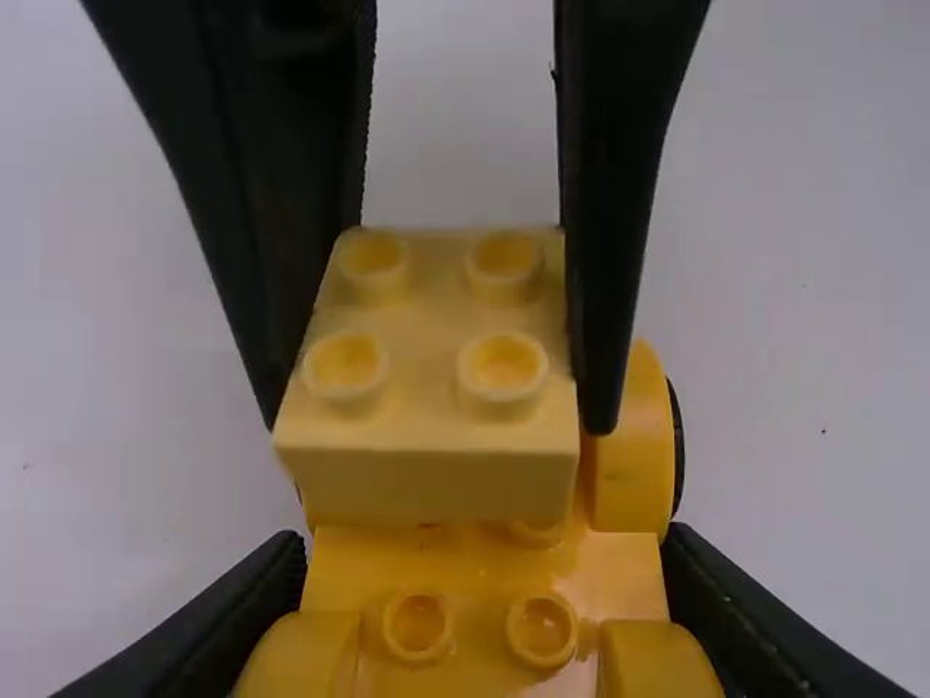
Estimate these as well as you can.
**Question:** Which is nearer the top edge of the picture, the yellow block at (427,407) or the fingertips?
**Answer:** the yellow block at (427,407)

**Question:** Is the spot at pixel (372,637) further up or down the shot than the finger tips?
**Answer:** down

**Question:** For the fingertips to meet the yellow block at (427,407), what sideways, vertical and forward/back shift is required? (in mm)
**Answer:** 6 to the left; 37 up; 12 back

